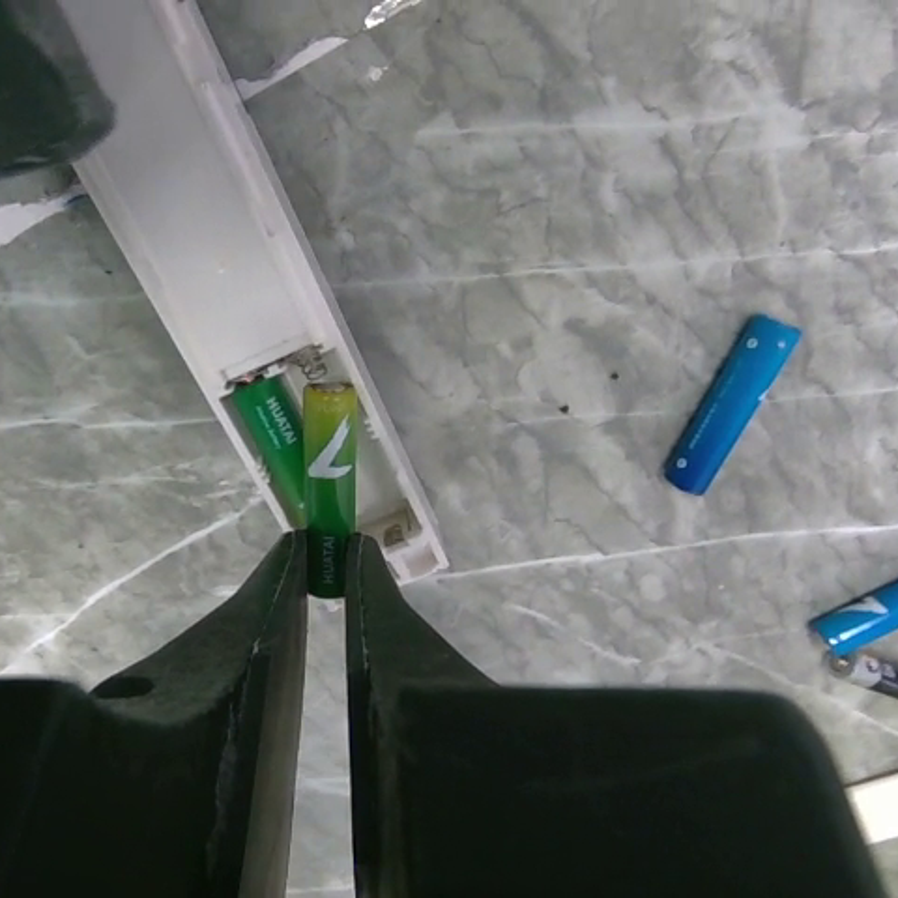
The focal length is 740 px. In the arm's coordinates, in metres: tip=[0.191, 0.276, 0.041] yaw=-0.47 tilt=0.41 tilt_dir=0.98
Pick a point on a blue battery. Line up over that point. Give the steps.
Blue battery: at (766, 345)
Spot straight below the gripper: (322, 536)
Offset right in the picture: about 0.096 m
Offset up in the picture: about 0.031 m
Picture right, in the arm's axes = (cos(yaw), sin(yaw)) = (cos(-0.47), sin(-0.47)) = (0.892, -0.453)
Picture up, in the arm's axes = (-sin(yaw), cos(yaw)) = (0.453, 0.892)
Move = offset right * picture right + offset up * picture up = 0.096 * (0.892, -0.453) + 0.031 * (0.453, 0.892) = (0.100, -0.016) m
Target = tip + move = (0.191, 0.276) + (0.100, -0.016) = (0.291, 0.260) m
Distance to move = sqrt(0.100^2 + (-0.016)^2) = 0.101 m
Lined up before moving (within 0.02 m)? 0.101 >= 0.02, so no
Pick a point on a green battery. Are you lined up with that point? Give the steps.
Green battery: at (328, 403)
Spot straight below the gripper: (322, 536)
Offset right in the picture: about 0.002 m
Offset up in the picture: about 0.029 m
Picture right, in the arm's axes = (cos(yaw), sin(yaw)) = (cos(-0.47), sin(-0.47)) = (0.892, -0.453)
Picture up, in the arm's axes = (-sin(yaw), cos(yaw)) = (0.453, 0.892)
Move = offset right * picture right + offset up * picture up = 0.002 * (0.892, -0.453) + 0.029 * (0.453, 0.892) = (0.015, 0.025) m
Target = tip + move = (0.191, 0.276) + (0.015, 0.025) = (0.206, 0.301) m
Distance to move = sqrt(0.015^2 + 0.025^2) = 0.029 m
Lined up (within 0.02 m)? 0.029 >= 0.02, so no
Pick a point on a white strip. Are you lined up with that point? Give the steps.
White strip: at (893, 805)
Spot straight below the gripper: (322, 536)
Offset right in the picture: about 0.024 m
Offset up in the picture: about 0.057 m (as if seen from straight overhead; perspective puts the point's pixel below the landing spot)
Picture right, in the arm's axes = (cos(yaw), sin(yaw)) = (cos(-0.47), sin(-0.47)) = (0.892, -0.453)
Picture up, in the arm's axes = (-sin(yaw), cos(yaw)) = (0.453, 0.892)
Move = offset right * picture right + offset up * picture up = 0.024 * (0.892, -0.453) + 0.057 * (0.453, 0.892) = (0.047, 0.040) m
Target = tip + move = (0.191, 0.276) + (0.047, 0.040) = (0.238, 0.316) m
Distance to move = sqrt(0.047^2 + 0.040^2) = 0.062 m
Lined up (within 0.02 m)? 0.062 >= 0.02, so no
